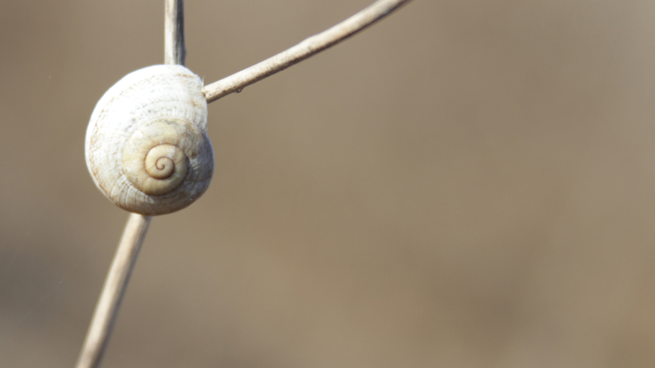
the point at (203, 166)–the white snail shell at (151, 141) distance:
0.6 cm.
the white snail shell at (151, 141) z-depth:
4.8 cm.
the point at (130, 118) camera distance:
4.8 cm.
the point at (152, 180) depth estimate:
4.8 cm.
the point at (203, 166) distance from viewpoint:
4.9 cm.
